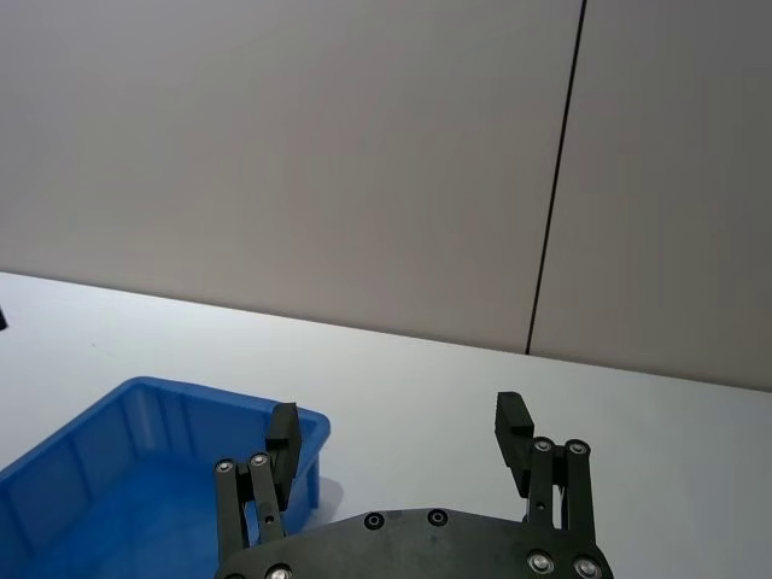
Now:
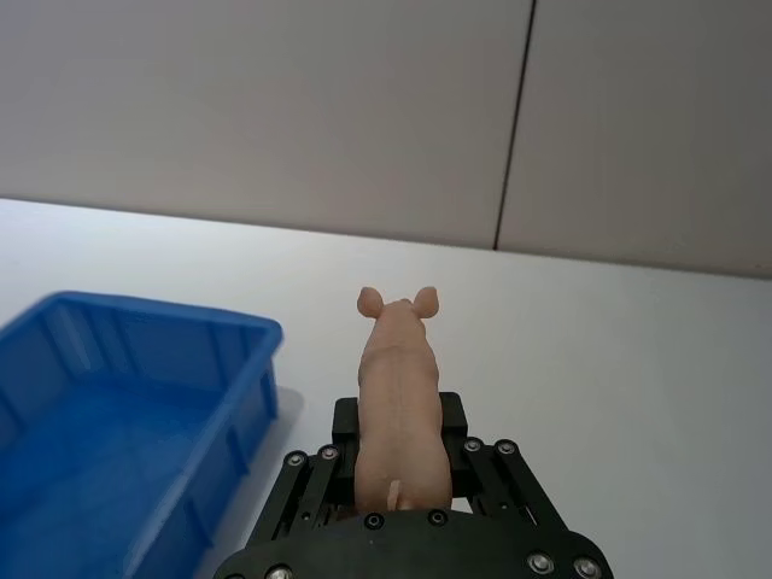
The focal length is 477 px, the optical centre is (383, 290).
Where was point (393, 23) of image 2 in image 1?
[437, 155]
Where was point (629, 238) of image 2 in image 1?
[658, 348]
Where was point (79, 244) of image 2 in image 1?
[148, 330]
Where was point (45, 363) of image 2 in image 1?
[118, 441]
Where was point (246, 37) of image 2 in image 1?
[311, 163]
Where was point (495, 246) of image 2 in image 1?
[527, 350]
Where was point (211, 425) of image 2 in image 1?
hidden
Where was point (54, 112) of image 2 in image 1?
[144, 217]
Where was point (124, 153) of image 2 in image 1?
[196, 252]
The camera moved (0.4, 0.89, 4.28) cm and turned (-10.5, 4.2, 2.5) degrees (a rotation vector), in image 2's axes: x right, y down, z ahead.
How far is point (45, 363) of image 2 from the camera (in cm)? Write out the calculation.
Same point in image 1: (118, 441)
Lens distortion: small
Without the rotation = (118, 441) rotated by (10.5, -4.2, -2.5) degrees = (88, 365)
Disparity in x = 88 - 45 = 43 px
Pixels from centre = 88 - 383 = -295 px
Depth = (focal length * move right - pixels from centre * move ahead) / disparity = (477 * 0.4 - (-295) * 4.28) / 43 = (190.8 - (-1262.6)) / 43 = 1453.4 / 43 = 33.8 cm
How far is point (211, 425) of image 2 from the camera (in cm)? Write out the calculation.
Same point in image 1: hidden, so can't triangulate
Estimated depth ~ 24.7 cm
